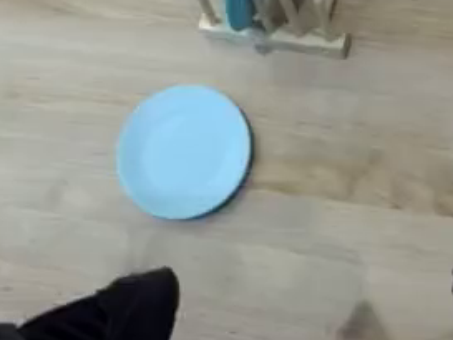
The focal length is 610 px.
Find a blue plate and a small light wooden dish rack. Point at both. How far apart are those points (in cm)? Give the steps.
Blue plate: pixel (185, 148), depth: about 50.1 cm
Small light wooden dish rack: pixel (292, 29), depth: about 49.2 cm
Gap across the image: about 13.1 cm
Depth gap = 50.1 - 49.2 = 0.9 cm
Total distance = sqrt(gap across the image^2 + depth gap^2) = sqrt(13.1^2 + 0.9^2) = 13.1 cm
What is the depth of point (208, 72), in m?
0.516
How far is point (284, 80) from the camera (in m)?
0.503
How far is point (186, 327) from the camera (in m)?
0.478
